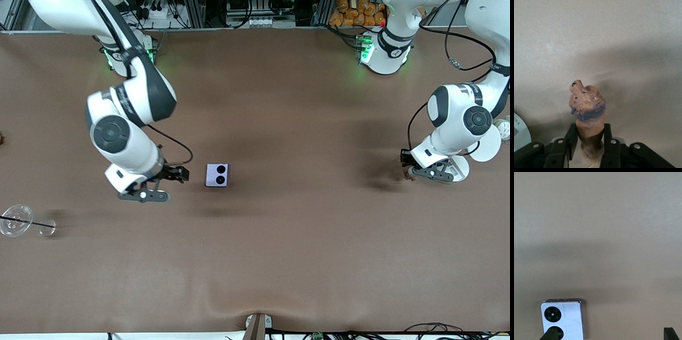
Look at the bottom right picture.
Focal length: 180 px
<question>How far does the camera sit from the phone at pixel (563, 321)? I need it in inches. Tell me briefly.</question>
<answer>13.3 inches.</answer>
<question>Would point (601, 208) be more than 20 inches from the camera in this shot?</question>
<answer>nope</answer>
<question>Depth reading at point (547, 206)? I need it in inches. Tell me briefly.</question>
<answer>Approximately 13.0 inches.</answer>
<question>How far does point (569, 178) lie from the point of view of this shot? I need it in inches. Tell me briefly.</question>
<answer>About 12.6 inches from the camera.</answer>
